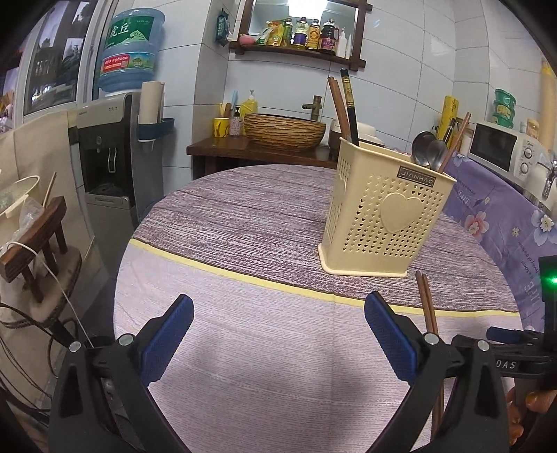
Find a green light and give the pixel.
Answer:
[552,280]

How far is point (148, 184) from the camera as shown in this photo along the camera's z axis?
80.2 cm

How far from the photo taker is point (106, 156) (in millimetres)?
601

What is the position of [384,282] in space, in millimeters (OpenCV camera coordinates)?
(139, 64, 255)

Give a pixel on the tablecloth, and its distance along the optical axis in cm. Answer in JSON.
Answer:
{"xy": [244, 348], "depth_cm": 16.2}

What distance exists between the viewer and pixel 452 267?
0.968 ft

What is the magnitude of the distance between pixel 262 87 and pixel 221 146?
54.1 cm

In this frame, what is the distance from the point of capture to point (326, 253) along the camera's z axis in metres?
0.266

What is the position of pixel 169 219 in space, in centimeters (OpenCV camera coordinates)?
(-17.3, -2.2, 30.5)

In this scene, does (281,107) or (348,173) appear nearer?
(348,173)

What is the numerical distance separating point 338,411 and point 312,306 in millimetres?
113

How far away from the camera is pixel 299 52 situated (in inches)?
33.27

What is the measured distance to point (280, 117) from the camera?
751mm

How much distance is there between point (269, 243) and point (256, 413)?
214 mm

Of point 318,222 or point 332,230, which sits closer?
point 332,230

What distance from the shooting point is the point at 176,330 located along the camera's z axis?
85 mm

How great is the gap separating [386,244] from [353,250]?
44 millimetres

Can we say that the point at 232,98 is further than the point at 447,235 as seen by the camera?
Yes

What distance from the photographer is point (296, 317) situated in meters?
0.198
